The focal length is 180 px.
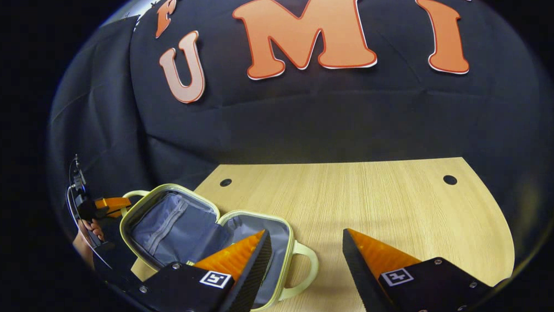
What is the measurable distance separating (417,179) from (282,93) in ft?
1.715

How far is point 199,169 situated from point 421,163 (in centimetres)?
96.6

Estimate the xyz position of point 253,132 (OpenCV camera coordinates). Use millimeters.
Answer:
(-81, -94, 627)

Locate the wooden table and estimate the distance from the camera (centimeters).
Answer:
(378,196), 44.8 centimeters

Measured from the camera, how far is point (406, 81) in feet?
1.149

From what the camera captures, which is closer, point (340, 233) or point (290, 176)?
point (340, 233)

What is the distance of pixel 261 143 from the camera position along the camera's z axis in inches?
25.91

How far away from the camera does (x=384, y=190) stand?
0.463 m

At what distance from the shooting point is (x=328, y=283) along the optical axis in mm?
267

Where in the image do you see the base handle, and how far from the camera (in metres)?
(304, 273), 0.303 metres

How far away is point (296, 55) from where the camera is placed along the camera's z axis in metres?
0.406

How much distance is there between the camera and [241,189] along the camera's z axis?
0.640m

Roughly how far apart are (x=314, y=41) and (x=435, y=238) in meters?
0.627

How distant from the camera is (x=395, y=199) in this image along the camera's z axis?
1.370ft

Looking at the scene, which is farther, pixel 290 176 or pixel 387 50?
pixel 290 176

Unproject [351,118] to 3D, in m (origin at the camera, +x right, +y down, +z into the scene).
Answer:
(0.213, -0.129, 0.488)

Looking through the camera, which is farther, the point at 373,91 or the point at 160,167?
the point at 160,167

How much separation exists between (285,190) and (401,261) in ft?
1.679

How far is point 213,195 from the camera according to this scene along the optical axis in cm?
64.2
